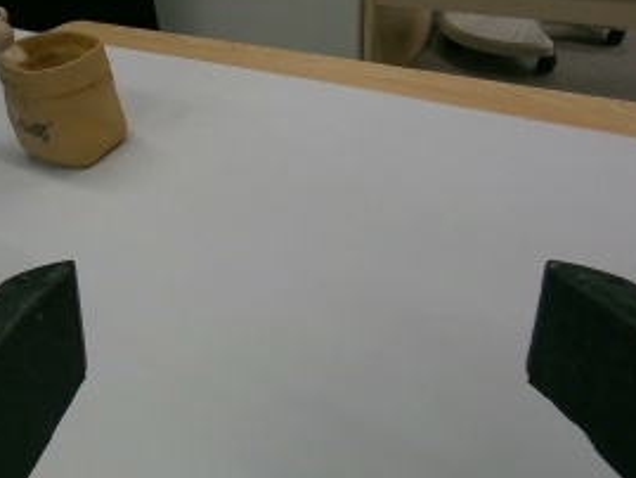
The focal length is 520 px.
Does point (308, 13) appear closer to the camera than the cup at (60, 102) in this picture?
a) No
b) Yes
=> a
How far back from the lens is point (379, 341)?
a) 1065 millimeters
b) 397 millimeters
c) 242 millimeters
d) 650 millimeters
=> c
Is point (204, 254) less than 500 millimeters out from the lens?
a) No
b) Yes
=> b
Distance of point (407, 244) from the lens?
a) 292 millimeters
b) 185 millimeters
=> a
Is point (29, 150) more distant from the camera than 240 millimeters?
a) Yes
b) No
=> a
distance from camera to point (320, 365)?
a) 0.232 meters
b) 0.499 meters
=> a
